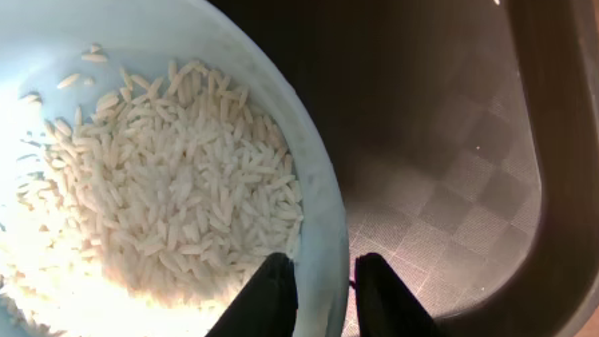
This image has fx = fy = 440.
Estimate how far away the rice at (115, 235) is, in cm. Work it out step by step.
Actual size ≈ 8.7 cm
Edge pixels: (16, 321), (261, 110)
Apparent size = √((261 - 16)² + (321 - 110)²) = 323 px
Depth = focal length × actual size / apparent size = 440 × 8.7 / 323 = 11.9 cm
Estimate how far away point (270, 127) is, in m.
0.109
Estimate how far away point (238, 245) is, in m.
0.110
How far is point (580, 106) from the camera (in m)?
0.113
